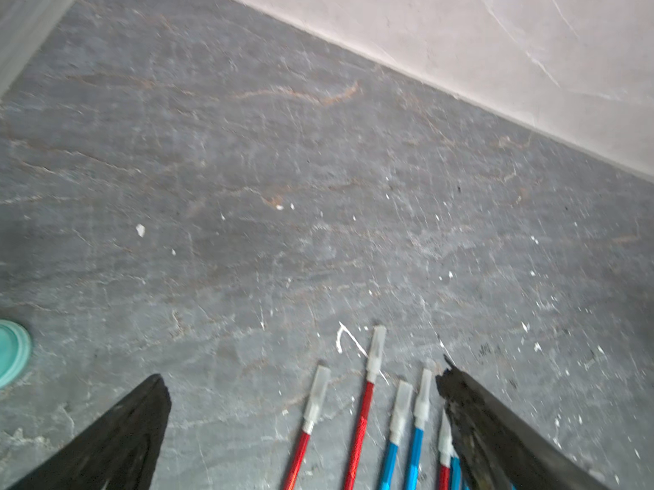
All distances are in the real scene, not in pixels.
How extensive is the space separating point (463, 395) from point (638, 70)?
65.7 cm

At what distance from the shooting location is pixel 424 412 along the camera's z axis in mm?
273

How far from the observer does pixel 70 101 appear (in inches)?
10.13

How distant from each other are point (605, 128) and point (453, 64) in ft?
1.101

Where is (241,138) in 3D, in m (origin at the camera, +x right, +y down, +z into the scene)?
(-0.096, -0.112, 0.308)

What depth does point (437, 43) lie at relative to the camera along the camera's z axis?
0.441 meters

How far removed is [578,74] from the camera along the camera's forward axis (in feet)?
1.567

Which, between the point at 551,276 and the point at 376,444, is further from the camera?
the point at 551,276

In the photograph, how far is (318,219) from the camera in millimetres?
309

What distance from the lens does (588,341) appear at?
38.8 centimetres

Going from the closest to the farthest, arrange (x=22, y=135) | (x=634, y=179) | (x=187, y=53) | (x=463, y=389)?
(x=463, y=389) < (x=22, y=135) < (x=187, y=53) < (x=634, y=179)

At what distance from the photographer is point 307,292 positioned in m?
0.279

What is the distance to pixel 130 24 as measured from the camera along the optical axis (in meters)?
0.306

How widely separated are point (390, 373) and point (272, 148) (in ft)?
0.830

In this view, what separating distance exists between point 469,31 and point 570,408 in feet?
1.570

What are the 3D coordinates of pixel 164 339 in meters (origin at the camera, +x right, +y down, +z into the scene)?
(-0.132, 0.071, 0.225)

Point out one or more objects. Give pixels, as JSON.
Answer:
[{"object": "bent white wire", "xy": [355, 340]}]

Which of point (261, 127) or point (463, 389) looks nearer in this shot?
point (463, 389)
